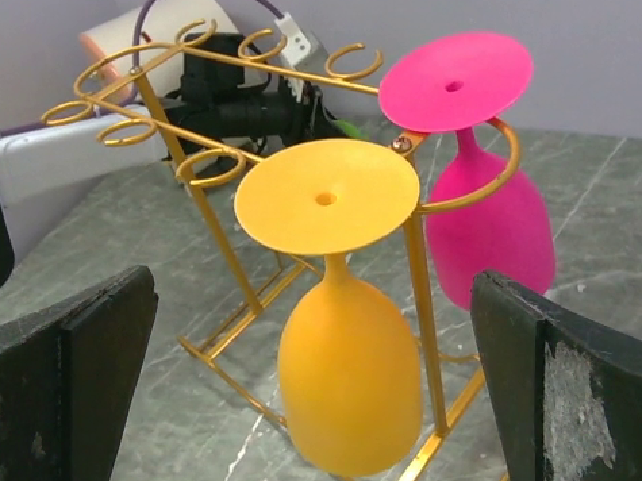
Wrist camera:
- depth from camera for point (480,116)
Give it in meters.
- It's 0.237 meters away.
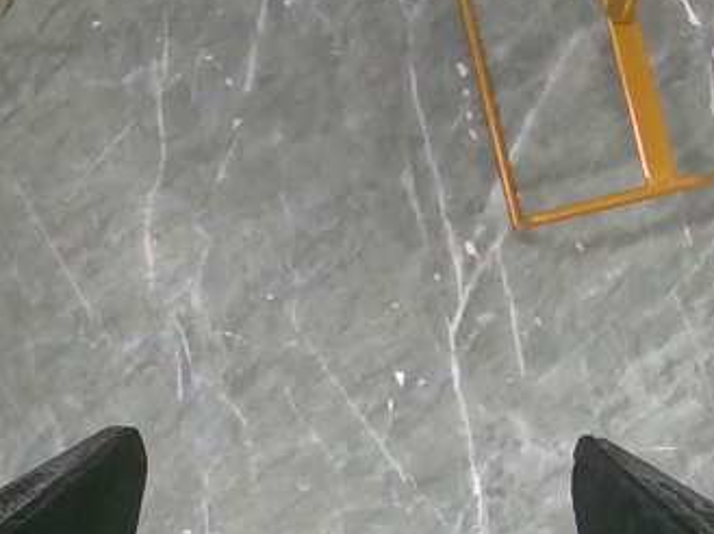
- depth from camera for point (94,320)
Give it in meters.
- It's 0.413 meters away.
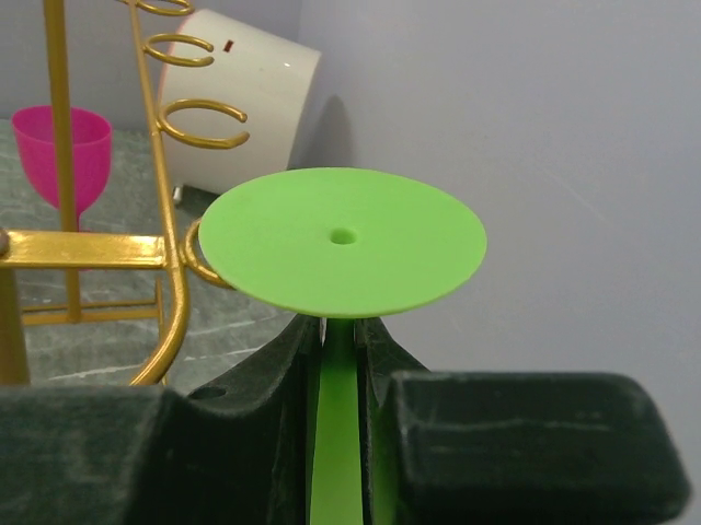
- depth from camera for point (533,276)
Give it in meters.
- It's 0.377 meters away.
